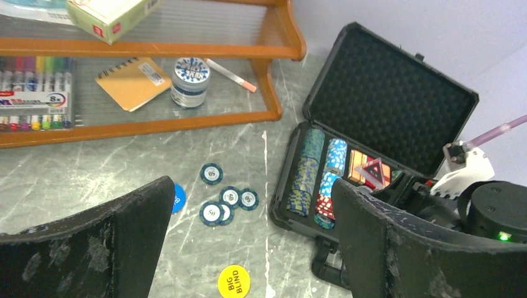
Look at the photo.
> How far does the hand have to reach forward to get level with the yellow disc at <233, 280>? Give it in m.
Approximately 0.023 metres.
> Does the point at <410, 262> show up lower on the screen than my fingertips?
Yes.
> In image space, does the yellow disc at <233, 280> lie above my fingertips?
No.
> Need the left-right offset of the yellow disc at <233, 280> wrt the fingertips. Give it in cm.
Approximately 3.9 centimetres left.
